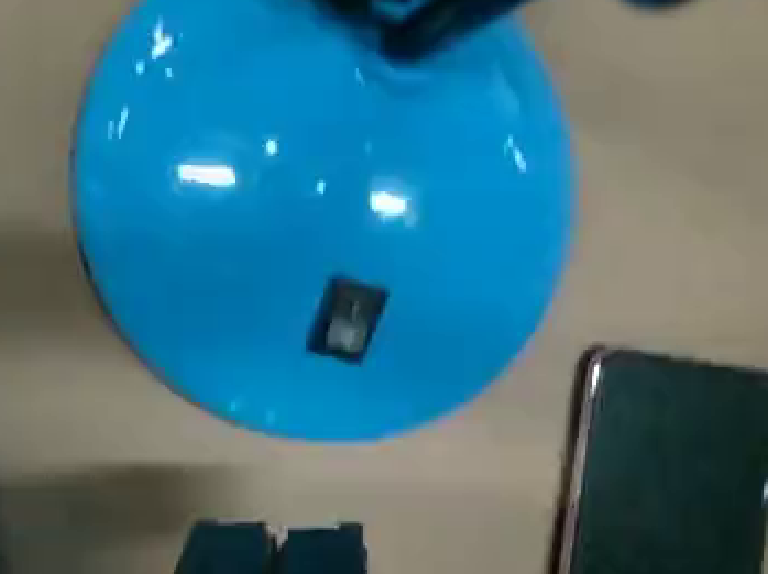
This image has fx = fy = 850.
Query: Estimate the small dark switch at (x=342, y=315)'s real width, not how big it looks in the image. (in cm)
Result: 1.5 cm.
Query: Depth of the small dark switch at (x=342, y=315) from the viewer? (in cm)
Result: 19.9 cm.
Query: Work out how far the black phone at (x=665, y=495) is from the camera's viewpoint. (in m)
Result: 0.261 m.
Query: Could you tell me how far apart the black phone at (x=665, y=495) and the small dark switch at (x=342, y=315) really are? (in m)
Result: 0.131 m.
